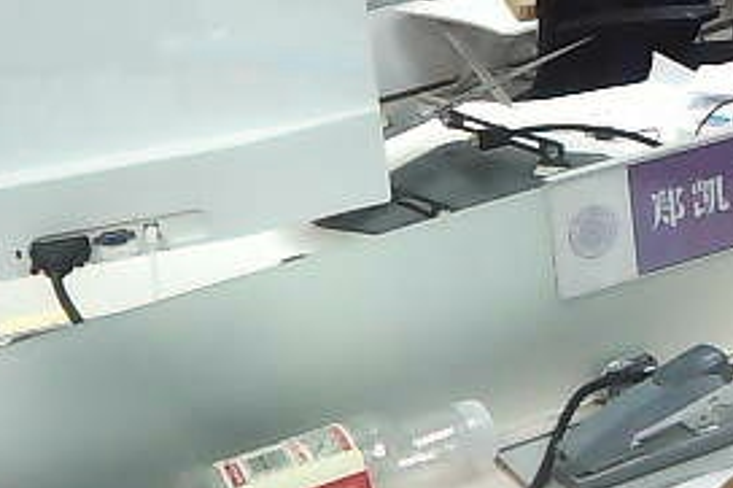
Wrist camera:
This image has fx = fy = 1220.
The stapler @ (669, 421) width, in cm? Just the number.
5.2
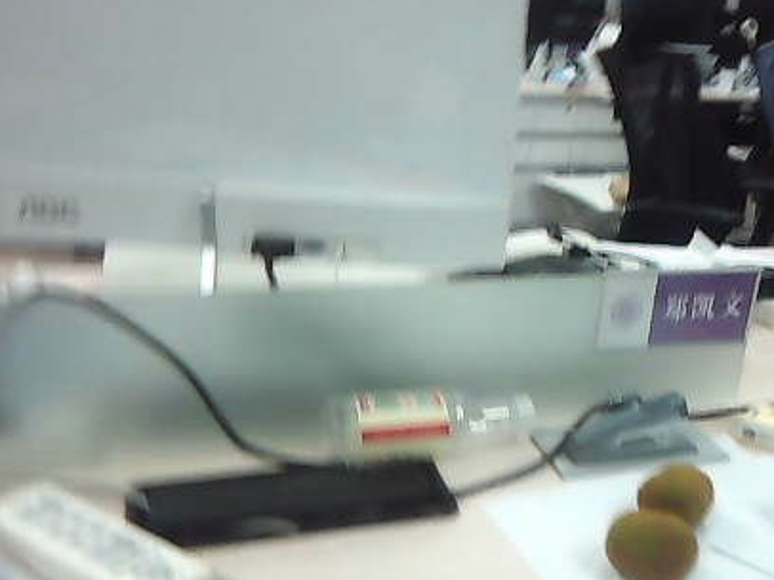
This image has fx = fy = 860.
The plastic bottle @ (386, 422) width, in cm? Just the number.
5.5
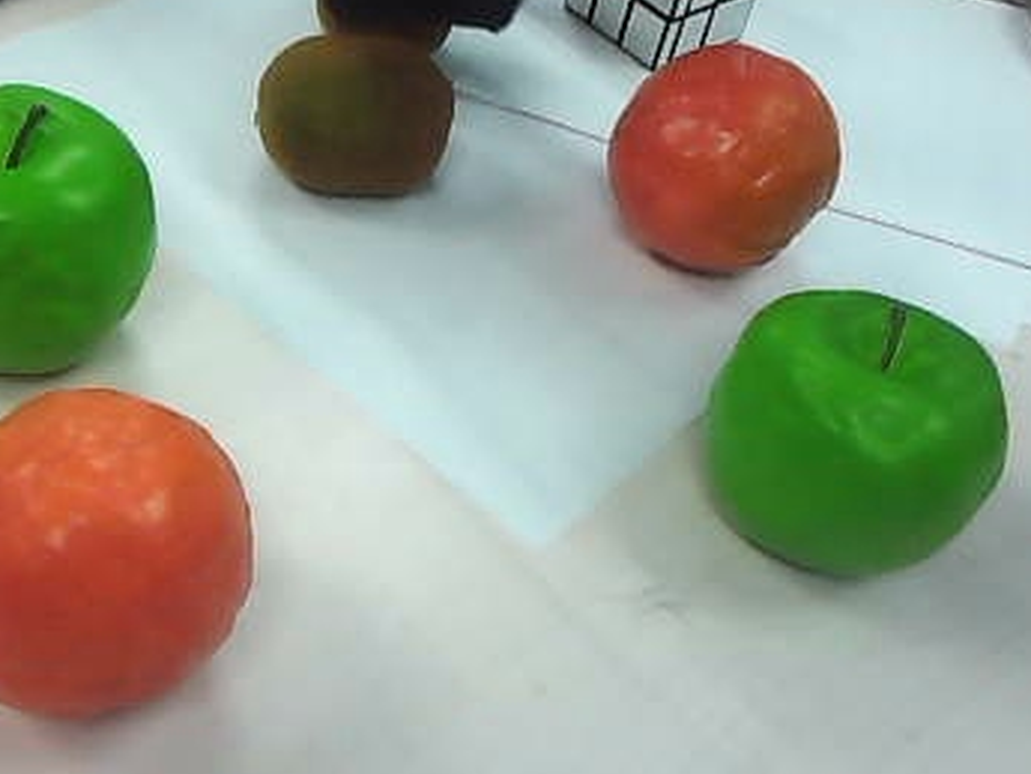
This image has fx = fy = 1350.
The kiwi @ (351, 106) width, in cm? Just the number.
6.9
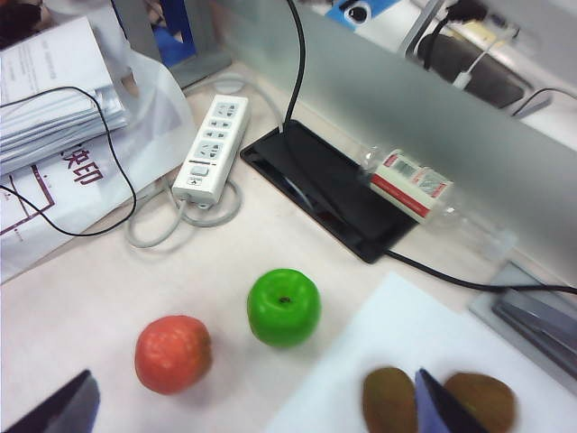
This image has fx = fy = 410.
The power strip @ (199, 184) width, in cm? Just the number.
5.9
